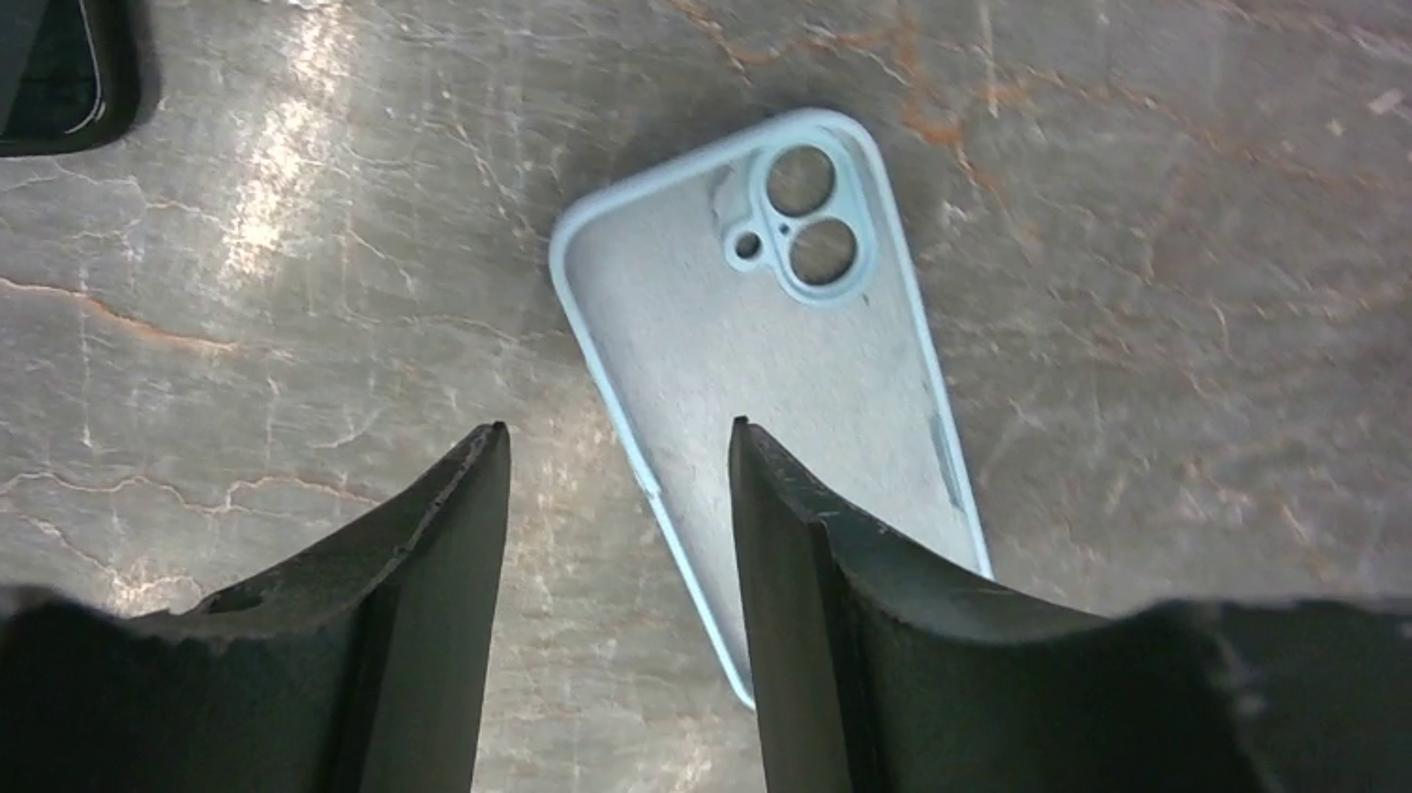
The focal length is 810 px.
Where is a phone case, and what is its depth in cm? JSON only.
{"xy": [724, 334], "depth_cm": 19.5}
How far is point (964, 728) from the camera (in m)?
0.052
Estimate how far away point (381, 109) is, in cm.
16.8
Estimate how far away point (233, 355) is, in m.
0.182
